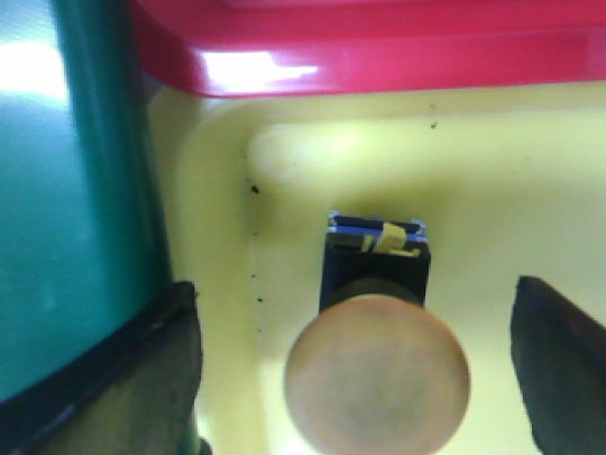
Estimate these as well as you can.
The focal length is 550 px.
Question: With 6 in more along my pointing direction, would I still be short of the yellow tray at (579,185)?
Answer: no

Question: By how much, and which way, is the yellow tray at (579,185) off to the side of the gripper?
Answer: I'd say 0.071 m to the right.

